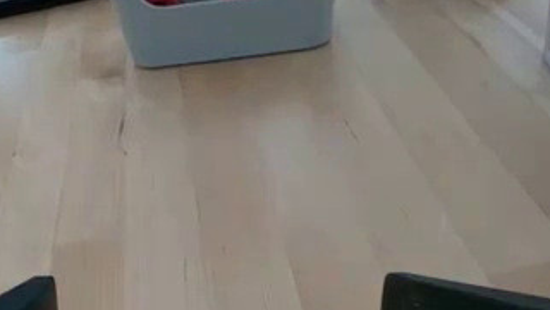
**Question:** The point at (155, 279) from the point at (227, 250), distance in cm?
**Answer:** 4.5 centimetres

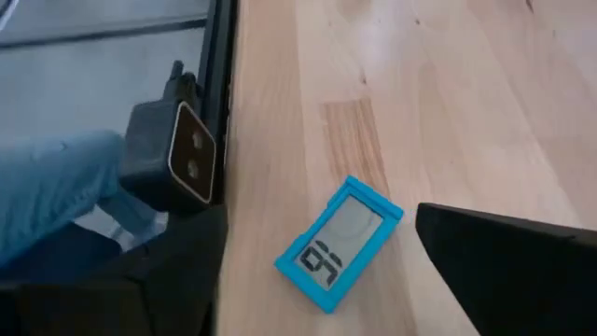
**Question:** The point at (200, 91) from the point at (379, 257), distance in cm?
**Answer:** 16.7 centimetres

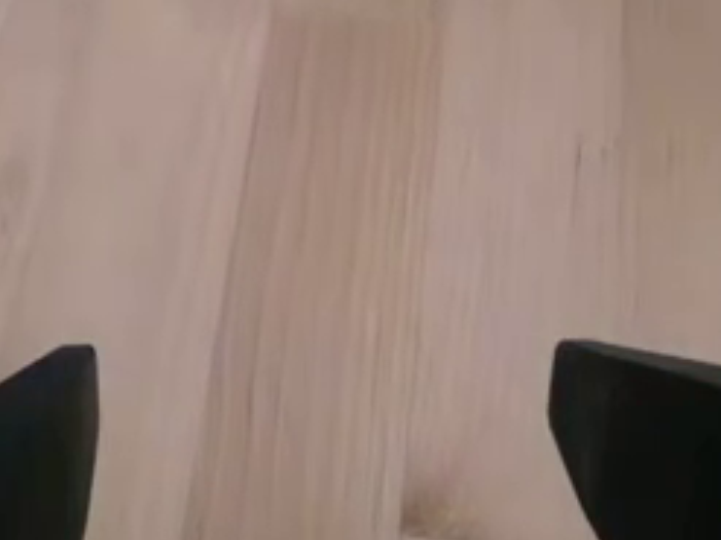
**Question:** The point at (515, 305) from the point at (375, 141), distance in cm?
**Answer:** 5.3 centimetres

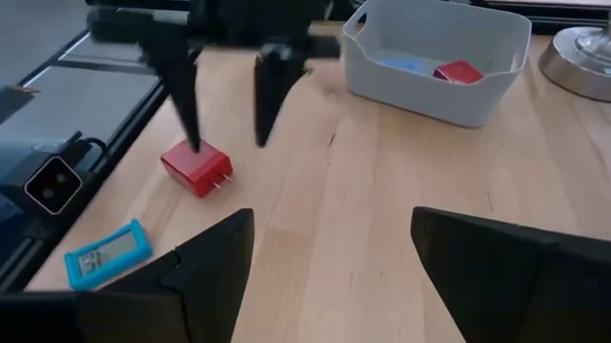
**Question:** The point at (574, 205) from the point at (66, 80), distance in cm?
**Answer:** 235.7 centimetres

